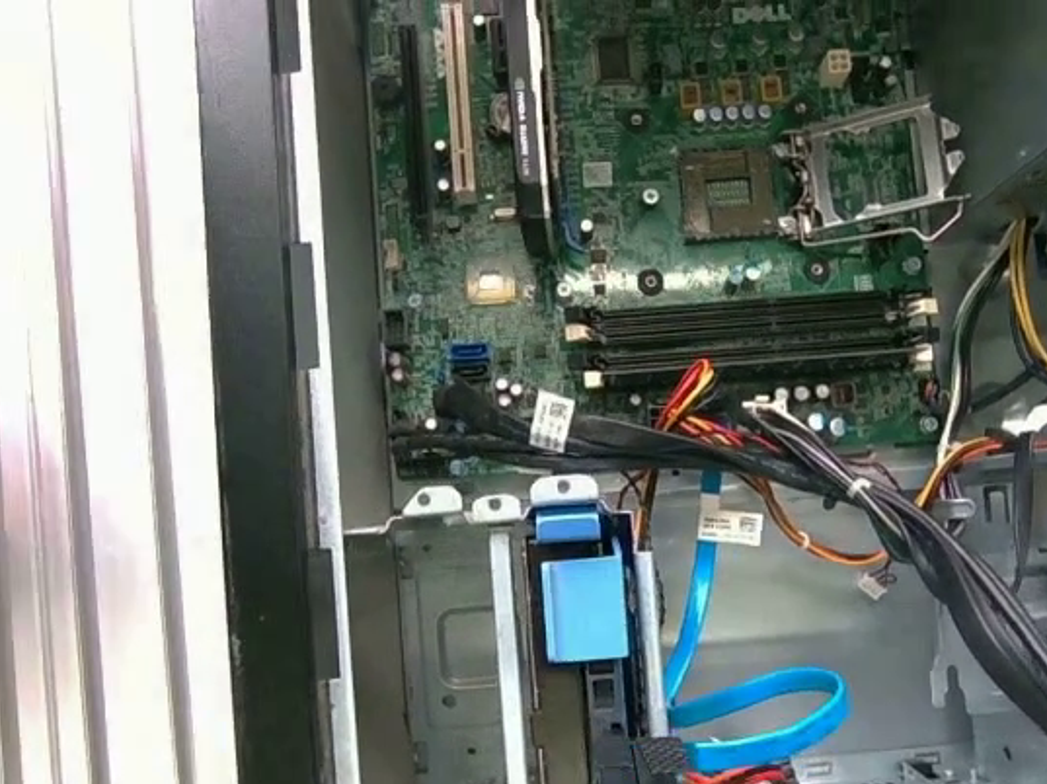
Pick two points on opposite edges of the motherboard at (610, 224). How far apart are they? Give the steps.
Physical size: about 23.4 cm
Edge pixels: (379, 224), (909, 224)
Apparent size = 909 - 379 = 530 px
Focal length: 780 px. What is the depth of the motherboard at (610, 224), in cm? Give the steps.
Distance from the camera = focal length * physical size / apparent size = 780 * 23.4 / 530 = 34.4 cm
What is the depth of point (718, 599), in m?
0.36
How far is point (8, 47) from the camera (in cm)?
36.6
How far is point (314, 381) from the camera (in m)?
0.19
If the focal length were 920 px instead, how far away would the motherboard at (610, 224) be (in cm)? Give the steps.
Distance from the camera = focal length * physical size / apparent size = 920 * 23.4 / 530 = 40.6 cm
